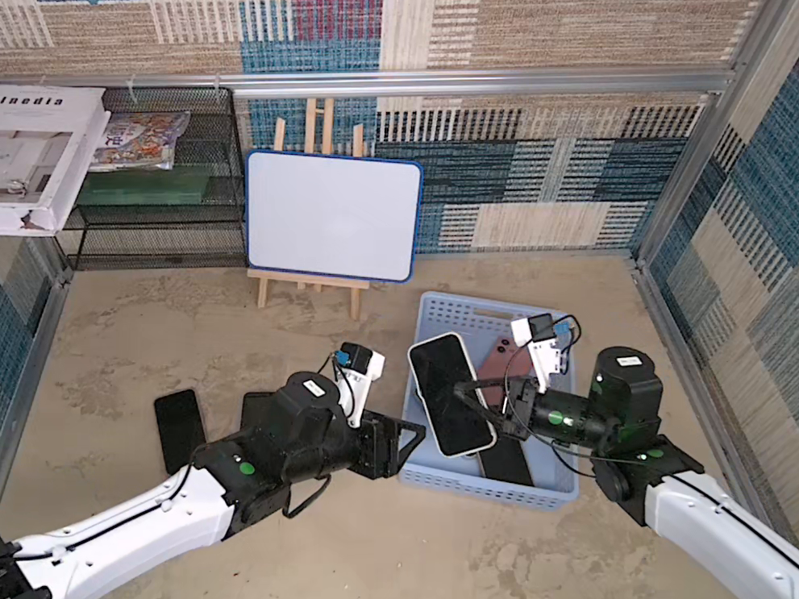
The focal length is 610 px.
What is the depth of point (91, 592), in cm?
45.3
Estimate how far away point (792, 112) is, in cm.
86.7
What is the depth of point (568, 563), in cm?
85.6
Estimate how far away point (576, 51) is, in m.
0.95
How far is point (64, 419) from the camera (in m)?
1.02
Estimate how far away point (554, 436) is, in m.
0.71
